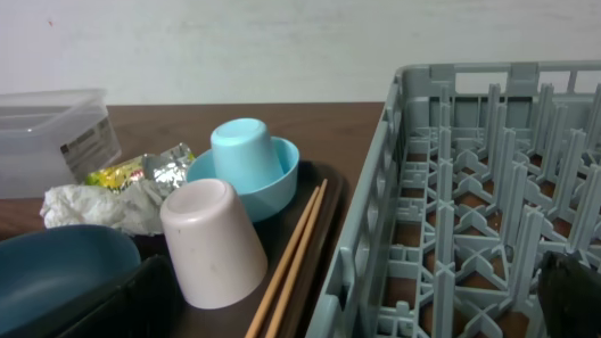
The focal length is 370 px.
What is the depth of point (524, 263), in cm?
24.3
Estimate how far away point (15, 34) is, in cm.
68.9
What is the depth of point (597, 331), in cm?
7.1
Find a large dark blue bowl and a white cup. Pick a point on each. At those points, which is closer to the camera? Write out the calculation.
Large dark blue bowl: at (51, 263), depth: about 33.1 cm
White cup: at (213, 244), depth: about 26.4 cm
Depths: 26.4 < 33.1
Answer: white cup
